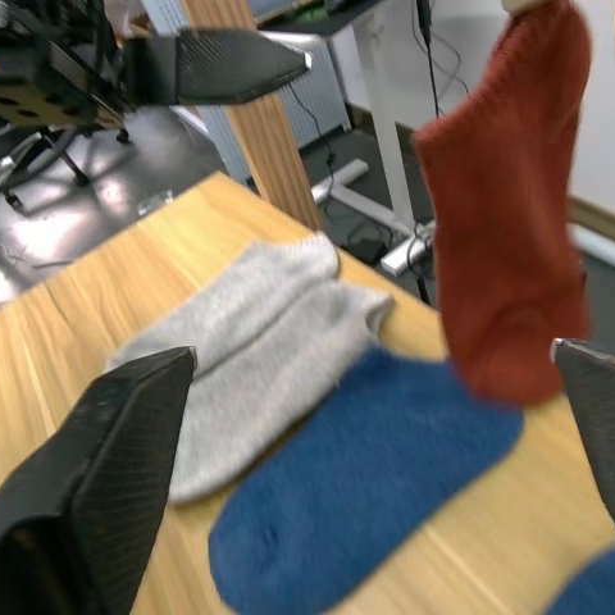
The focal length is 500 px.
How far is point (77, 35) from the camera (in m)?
0.162
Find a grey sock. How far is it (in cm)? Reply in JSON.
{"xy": [244, 404], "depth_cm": 32.1}
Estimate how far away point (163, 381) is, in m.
0.086
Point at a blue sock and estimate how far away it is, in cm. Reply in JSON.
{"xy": [400, 438], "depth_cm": 28.5}
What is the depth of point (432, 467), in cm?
27.1
